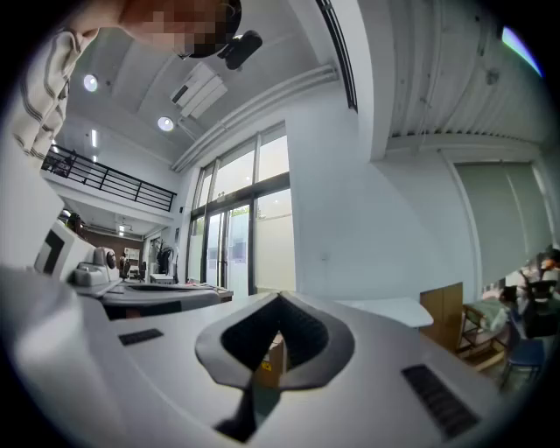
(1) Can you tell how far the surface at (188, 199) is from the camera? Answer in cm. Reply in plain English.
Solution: Relative to the camera, the surface at (188, 199) sits at a depth of 367.4 centimeters.
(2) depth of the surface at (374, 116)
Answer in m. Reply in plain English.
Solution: Looking through the camera, the surface at (374, 116) is about 0.912 meters away.
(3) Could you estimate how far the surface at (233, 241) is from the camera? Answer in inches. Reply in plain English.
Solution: The surface at (233, 241) has a depth from the camera of 104.7 inches.
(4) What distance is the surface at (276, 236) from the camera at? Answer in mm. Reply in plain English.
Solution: The depth of the surface at (276, 236) is 2234 millimeters.
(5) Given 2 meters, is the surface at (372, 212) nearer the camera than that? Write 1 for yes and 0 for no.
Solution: 1
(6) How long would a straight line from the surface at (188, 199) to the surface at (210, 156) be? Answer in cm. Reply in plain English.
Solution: Going straight from the surface at (188, 199) to the surface at (210, 156) covers 154.4 centimeters.
